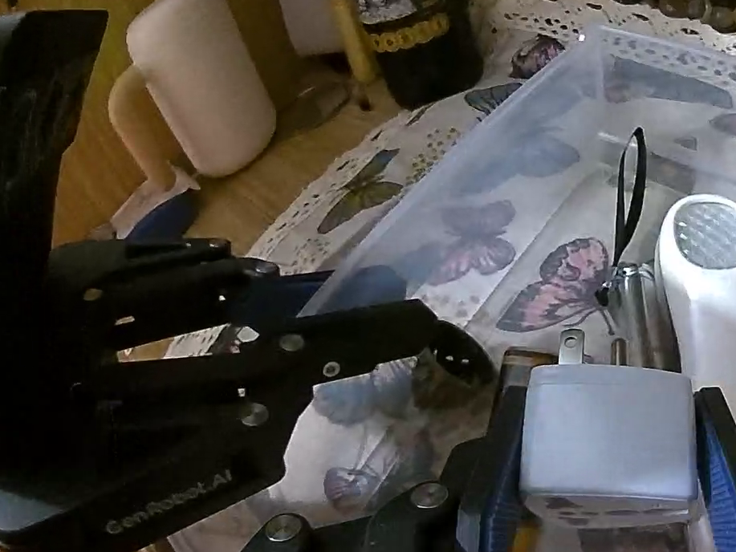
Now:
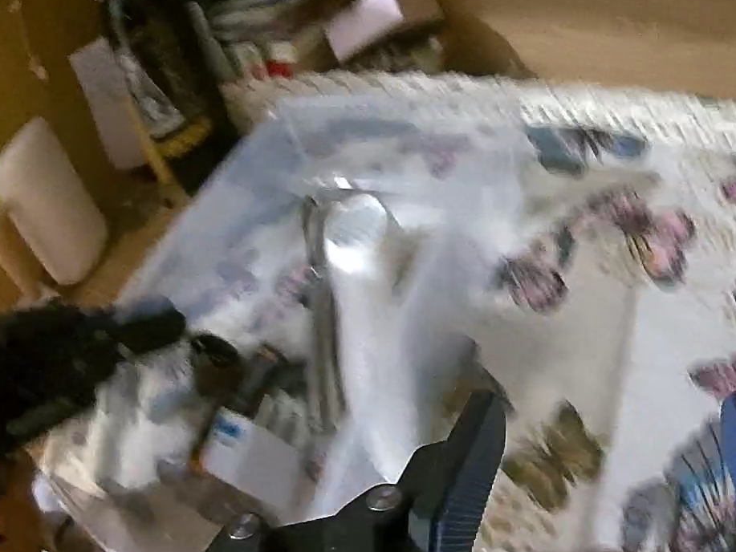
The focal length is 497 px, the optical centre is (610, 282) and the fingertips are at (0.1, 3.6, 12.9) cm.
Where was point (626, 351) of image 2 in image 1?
out of view
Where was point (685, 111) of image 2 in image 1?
out of view
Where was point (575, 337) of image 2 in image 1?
out of view
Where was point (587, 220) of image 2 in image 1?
out of view
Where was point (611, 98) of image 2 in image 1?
out of view
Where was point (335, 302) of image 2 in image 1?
[675, 329]
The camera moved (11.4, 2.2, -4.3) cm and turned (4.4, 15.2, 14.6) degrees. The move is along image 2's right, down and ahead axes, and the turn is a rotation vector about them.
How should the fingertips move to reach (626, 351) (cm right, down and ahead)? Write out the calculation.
Match in image 1: out of view, so can't triangulate
Depth by eye: about 23.2 cm
Right of the camera = (x - centre x) * depth / focal length = (626 - 610) * 23.2 / 497 = 0.7 cm
Down from the camera = (y - centre y) * depth / focal length = (351 - 282) * 23.2 / 497 = 3.2 cm
Offset = (right, down, depth) - fingertips = (0.7, 3.2, 23.2) - (0.1, 3.6, 12.9) = (0.6, -0.4, 10.3) cm
Between the fingers? no
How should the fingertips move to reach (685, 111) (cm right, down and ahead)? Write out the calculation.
Match in image 1: out of view, so can't triangulate
Depth by eye: about 32.8 cm
Right of the camera: about 5.3 cm
Down from the camera: about -11.9 cm
Offset = (right, down, depth) - fingertips = (5.3, -11.9, 32.8) - (0.1, 3.6, 12.9) = (5.2, -15.5, 19.9) cm
Between the fingers? no
